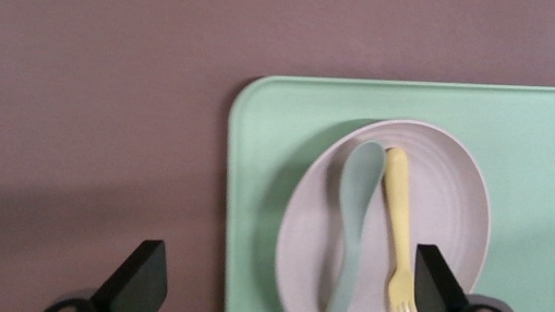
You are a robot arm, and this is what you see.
In the plane perpendicular to the gripper's axis, the tool must move to align with the spoon at <363, 168> by 0.045 m to the right and 0.002 m up.
The distance from the fingertips to the plate at <450, 217> is 0.248 m.
To point right at the tray at <526, 134>, I need to shift 0.216 m to the right and 0.013 m up.
With respect to the fingers, the fork at <399, 288> is located on the right.
Counting only the direction the gripper points, the spoon at <363, 168> is ahead of the jaw tips by 0.157 m.
The up/down offset of the fork at <399, 288> from the tool axis, in the gripper's frame, is 0.105 m down.
